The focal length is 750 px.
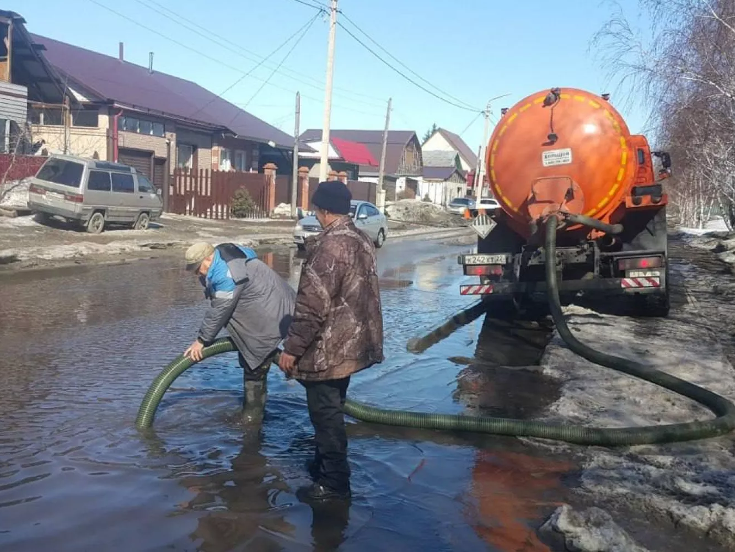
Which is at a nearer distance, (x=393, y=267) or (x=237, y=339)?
(x=237, y=339)

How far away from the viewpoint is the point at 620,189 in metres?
8.67

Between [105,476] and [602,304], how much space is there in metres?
8.33

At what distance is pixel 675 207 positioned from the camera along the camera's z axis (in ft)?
179

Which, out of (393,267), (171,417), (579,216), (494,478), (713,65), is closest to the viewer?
(494,478)

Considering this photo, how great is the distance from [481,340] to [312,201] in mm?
5539

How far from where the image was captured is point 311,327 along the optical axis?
4.04 metres

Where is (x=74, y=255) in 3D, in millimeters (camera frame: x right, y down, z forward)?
(-6289, -444, 15962)

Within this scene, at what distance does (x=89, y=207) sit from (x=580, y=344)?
16076 millimetres

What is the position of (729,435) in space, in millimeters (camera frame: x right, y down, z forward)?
(2524, 1109, 5242)

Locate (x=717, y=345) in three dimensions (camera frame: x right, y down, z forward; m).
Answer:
(3.90, 0.77, 8.38)

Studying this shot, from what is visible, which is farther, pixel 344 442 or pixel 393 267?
pixel 393 267

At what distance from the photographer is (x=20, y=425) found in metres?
5.25

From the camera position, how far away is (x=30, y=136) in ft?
88.4

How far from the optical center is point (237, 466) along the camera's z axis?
4.72m

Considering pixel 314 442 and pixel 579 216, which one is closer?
pixel 314 442

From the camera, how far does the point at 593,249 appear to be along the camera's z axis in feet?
29.4

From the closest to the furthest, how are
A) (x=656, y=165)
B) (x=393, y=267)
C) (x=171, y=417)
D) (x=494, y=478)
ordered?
(x=494, y=478) < (x=171, y=417) < (x=656, y=165) < (x=393, y=267)

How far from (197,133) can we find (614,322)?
1089 inches

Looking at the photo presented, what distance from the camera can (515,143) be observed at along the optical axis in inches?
350

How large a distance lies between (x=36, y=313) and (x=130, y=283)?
10.9 feet

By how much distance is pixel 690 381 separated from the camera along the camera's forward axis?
258 inches

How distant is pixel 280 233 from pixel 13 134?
32.0ft
